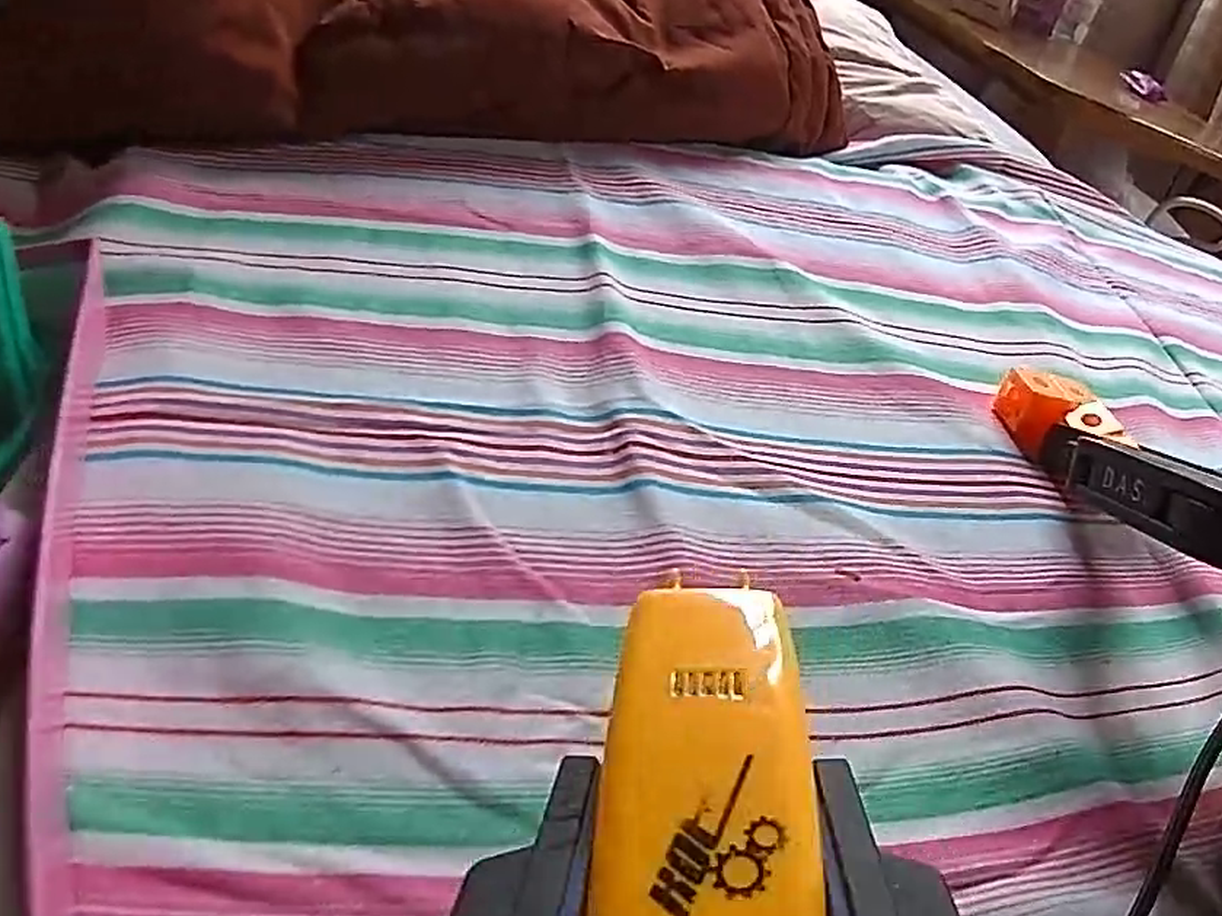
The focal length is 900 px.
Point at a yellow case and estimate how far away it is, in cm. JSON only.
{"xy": [702, 889], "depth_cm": 8.9}
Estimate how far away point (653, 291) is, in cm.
32.6
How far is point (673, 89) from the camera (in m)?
0.404
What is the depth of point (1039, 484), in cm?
31.4
